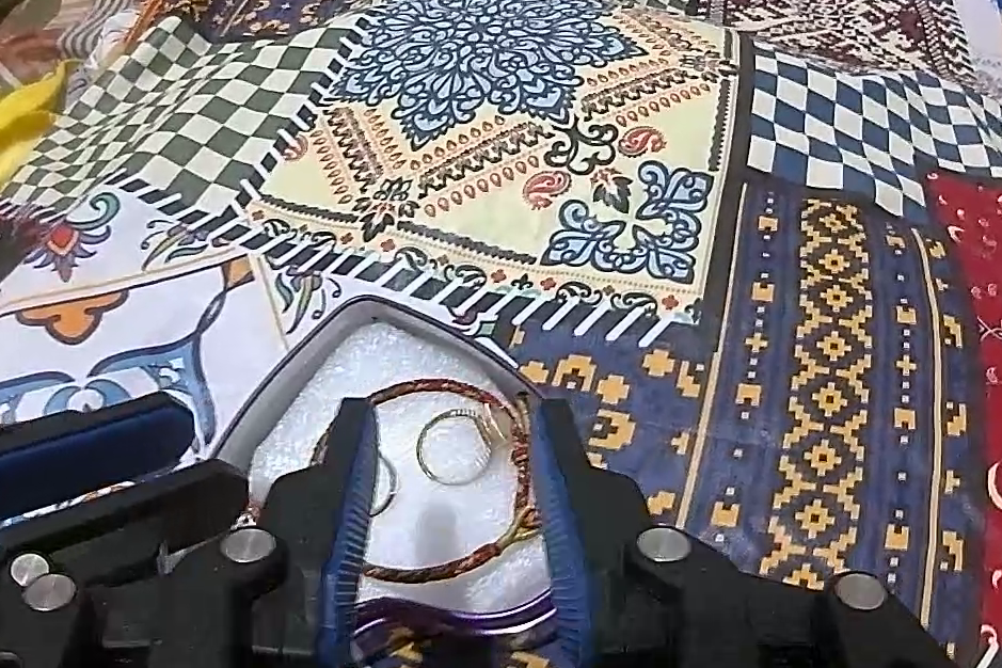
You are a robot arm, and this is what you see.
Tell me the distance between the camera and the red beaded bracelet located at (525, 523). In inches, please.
5.8 inches
